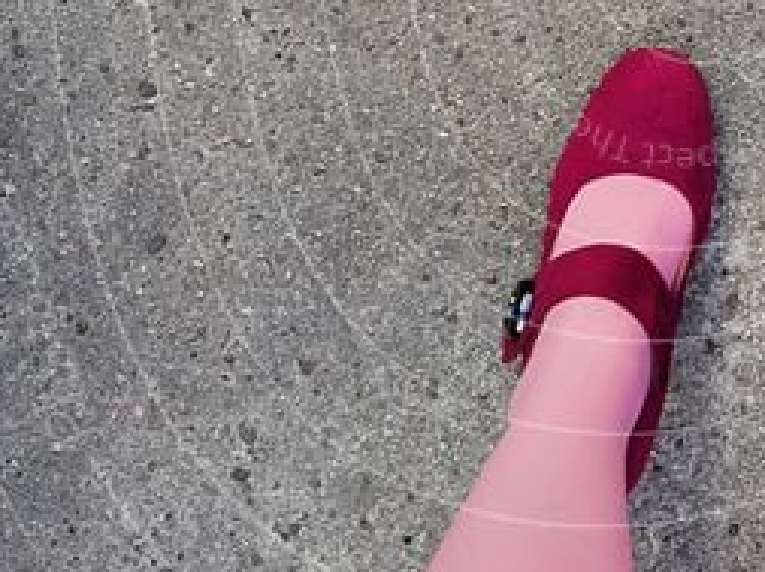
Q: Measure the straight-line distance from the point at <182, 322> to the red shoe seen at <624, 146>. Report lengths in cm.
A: 23.8 centimetres
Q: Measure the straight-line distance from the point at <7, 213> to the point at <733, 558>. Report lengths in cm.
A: 40.0 centimetres
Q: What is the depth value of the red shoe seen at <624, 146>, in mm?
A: 1417 millimetres
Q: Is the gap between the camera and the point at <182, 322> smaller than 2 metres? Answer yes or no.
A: Yes
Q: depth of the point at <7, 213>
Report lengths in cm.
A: 142.9 centimetres
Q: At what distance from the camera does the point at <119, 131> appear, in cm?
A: 143.2 centimetres
